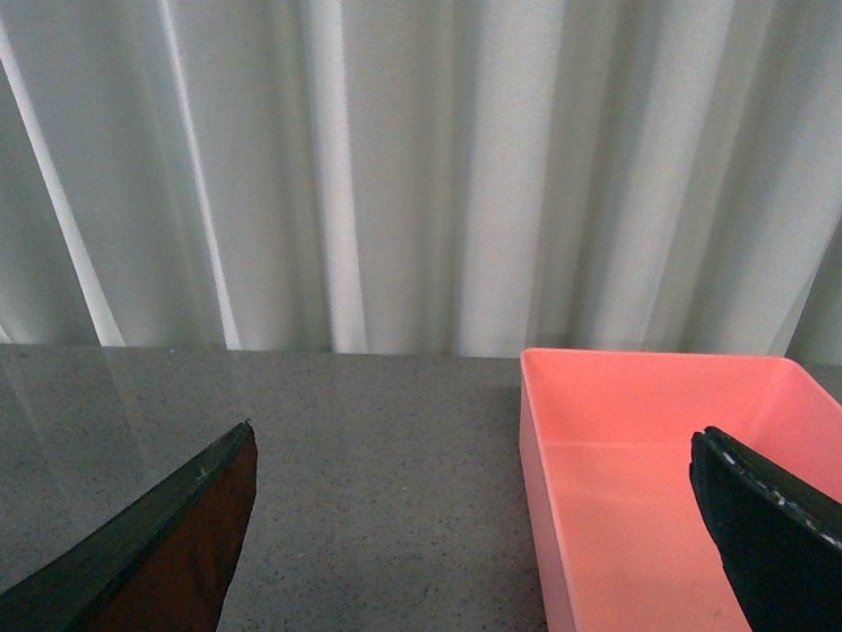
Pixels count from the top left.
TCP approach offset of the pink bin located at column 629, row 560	183 millimetres
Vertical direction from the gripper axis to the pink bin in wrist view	Down
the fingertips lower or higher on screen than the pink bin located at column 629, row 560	Higher
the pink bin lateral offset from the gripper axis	154 millimetres to the right
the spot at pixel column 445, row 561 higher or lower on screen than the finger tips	Lower
